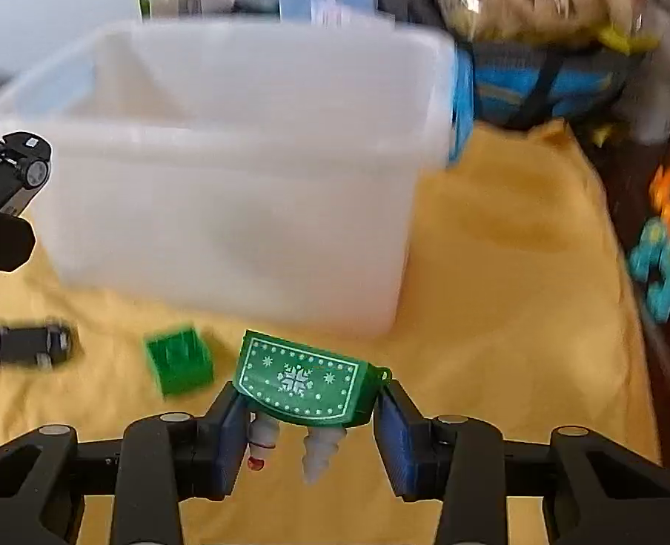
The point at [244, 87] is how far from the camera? The depth of the point at [244, 87] is 15.7 in.
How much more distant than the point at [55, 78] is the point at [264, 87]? Taking the point at [55, 78] as the reference, the point at [264, 87] is farther away by 2.5 in.
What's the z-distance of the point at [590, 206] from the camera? The distance from the camera to the point at [590, 206] is 14.7 in.
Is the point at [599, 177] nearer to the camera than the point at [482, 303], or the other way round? Comparing the point at [482, 303] with the point at [599, 177], the nearer to the camera is the point at [482, 303].
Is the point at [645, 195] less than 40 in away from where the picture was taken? yep
